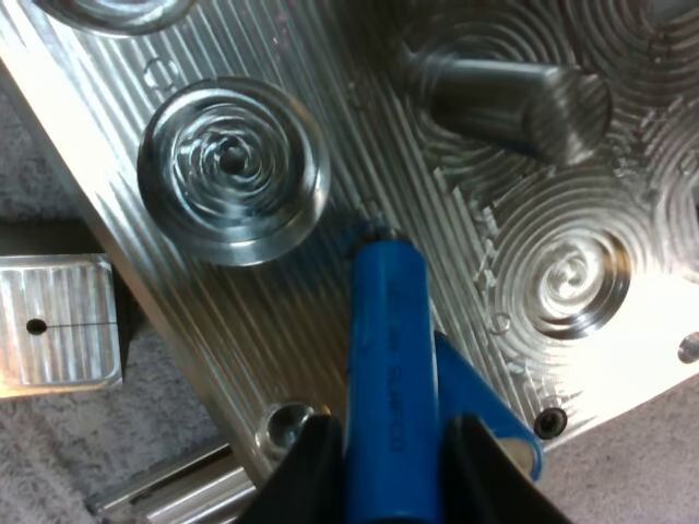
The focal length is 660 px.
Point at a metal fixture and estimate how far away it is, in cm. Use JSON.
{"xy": [234, 164], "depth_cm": 15.0}
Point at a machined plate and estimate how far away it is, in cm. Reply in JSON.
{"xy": [564, 270], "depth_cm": 17.5}
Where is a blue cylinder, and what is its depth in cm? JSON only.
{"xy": [394, 436], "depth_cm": 10.6}
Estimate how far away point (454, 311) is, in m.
0.170
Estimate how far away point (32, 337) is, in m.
0.173
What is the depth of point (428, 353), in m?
0.113
